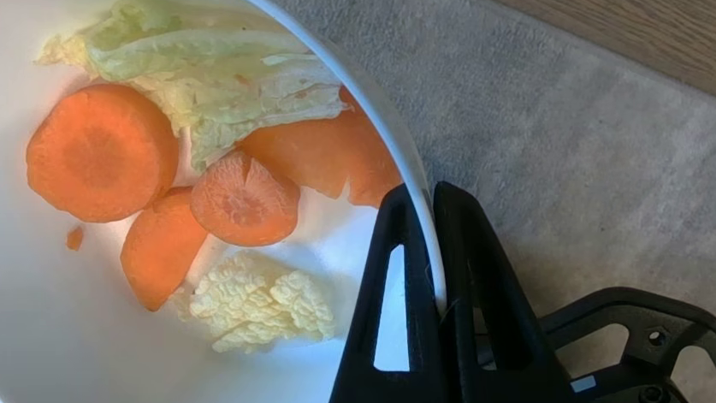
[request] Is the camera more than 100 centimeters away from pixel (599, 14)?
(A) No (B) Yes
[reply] (A)
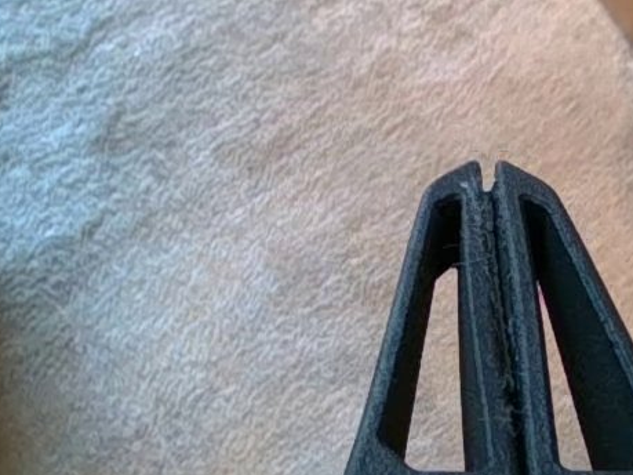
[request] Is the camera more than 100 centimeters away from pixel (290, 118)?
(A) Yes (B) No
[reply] (B)
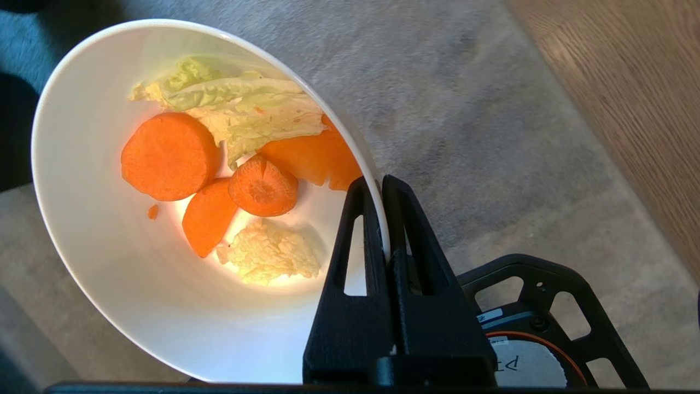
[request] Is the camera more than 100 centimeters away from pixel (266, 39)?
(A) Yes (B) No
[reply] (B)
